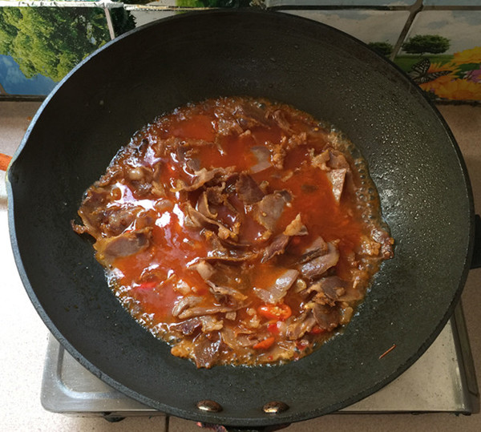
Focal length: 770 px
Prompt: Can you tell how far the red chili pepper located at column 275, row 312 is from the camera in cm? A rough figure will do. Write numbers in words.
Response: Fifty-seven centimetres.

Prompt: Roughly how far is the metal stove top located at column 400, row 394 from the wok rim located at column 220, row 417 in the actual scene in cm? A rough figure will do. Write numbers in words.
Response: Fifteen centimetres.

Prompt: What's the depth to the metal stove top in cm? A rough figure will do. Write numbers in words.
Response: Fifty-six centimetres.

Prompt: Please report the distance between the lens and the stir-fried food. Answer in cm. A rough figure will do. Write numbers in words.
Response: Fifty-nine centimetres.

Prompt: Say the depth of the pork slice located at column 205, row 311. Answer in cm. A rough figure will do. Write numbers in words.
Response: Fifty-six centimetres.

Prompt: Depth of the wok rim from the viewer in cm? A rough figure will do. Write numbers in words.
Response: Forty-nine centimetres.

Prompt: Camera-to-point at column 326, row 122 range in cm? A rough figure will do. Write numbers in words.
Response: Sixty-four centimetres.

